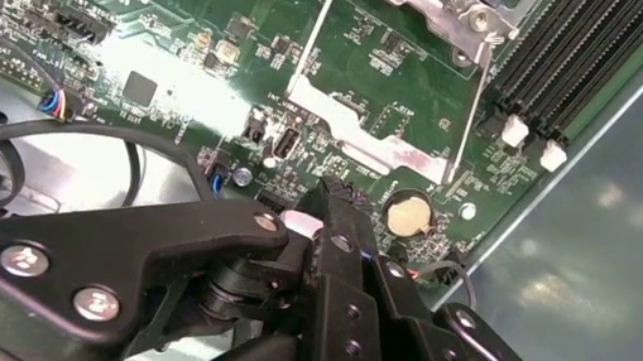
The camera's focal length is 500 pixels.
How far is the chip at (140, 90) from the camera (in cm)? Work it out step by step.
Actual size ≈ 1.1 cm
Edges: (126, 83), (153, 97)
Apparent size = √((153 − 126)² + (97 − 83)²) = 30 px
Depth = focal length × actual size ÷ apparent size = 500 × 1.1 ÷ 30 = 18.3 cm
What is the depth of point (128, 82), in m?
0.191
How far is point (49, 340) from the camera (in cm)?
6.3
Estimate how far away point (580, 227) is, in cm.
18.9
